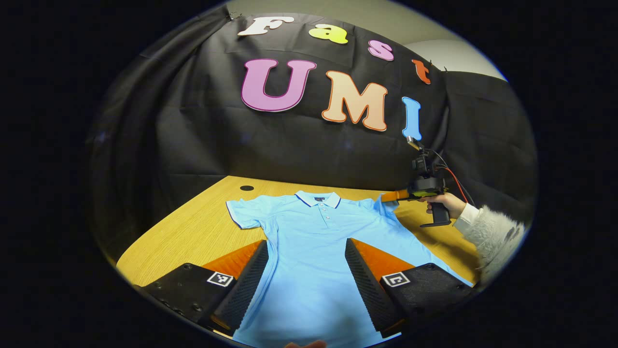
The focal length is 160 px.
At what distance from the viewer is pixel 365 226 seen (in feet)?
1.25

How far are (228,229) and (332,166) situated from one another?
1.691ft

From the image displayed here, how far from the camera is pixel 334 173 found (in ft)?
2.26

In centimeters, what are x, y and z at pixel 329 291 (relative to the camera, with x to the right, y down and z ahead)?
(3.0, 19.1, 16.9)

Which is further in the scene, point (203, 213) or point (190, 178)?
point (190, 178)

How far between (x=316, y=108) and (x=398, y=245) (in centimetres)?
62.4

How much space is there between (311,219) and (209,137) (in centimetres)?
57.1

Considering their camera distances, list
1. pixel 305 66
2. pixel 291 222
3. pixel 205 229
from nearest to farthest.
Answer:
pixel 205 229 → pixel 291 222 → pixel 305 66

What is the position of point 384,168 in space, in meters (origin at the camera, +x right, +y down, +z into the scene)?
(0.381, -0.053, 0.709)

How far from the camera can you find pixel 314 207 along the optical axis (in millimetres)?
466

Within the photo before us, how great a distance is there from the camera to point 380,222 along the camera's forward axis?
404 mm

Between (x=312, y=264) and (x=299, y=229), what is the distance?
0.11 m

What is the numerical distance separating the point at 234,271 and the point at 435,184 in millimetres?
330

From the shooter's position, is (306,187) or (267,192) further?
(306,187)

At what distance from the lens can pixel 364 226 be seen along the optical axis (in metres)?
0.38

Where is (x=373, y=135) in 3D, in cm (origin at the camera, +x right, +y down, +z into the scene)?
(30.6, -22.5, 65.4)

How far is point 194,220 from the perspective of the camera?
28.4 centimetres

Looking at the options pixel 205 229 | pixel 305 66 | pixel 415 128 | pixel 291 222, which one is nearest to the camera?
pixel 205 229

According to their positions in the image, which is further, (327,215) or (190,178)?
(190,178)

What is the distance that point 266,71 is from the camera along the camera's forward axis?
512mm

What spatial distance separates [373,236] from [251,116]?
649 mm

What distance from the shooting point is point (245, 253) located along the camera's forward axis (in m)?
0.11

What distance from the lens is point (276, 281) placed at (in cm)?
18.0
